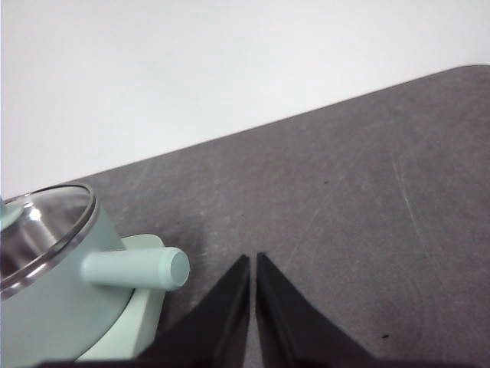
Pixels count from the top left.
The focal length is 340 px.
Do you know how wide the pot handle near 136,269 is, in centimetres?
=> 2.9
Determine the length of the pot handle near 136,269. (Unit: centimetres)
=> 8.9
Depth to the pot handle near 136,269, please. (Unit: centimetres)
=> 25.6
